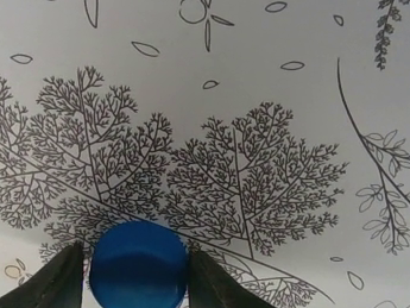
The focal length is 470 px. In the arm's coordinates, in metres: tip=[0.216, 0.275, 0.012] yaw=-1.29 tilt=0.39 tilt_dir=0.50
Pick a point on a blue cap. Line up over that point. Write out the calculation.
Blue cap: at (138, 269)
Going straight down, the gripper lands at: (134, 258)
Gap right in the image: about 0.002 m
Gap up in the image: about 0.005 m (as if seen from straight overhead; perspective puts the point's pixel below the landing spot)
Image right, in the arm's axes = (cos(yaw), sin(yaw)) = (cos(-1.29), sin(-1.29)) = (0.277, -0.961)
Image up, in the arm's axes = (-sin(yaw), cos(yaw)) = (0.961, 0.277)
Move = gap right * image right + gap up * image up = 0.002 * (0.277, -0.961) + 0.005 * (0.961, 0.277) = (0.005, -0.001) m
New position = tip + move = (0.216, 0.275) + (0.005, -0.001) = (0.221, 0.274) m
Distance to move = sqrt(0.005^2 + (-0.001)^2) = 0.005 m
Lined up already (within 0.02 m)? 0.005 < 0.02, so yes
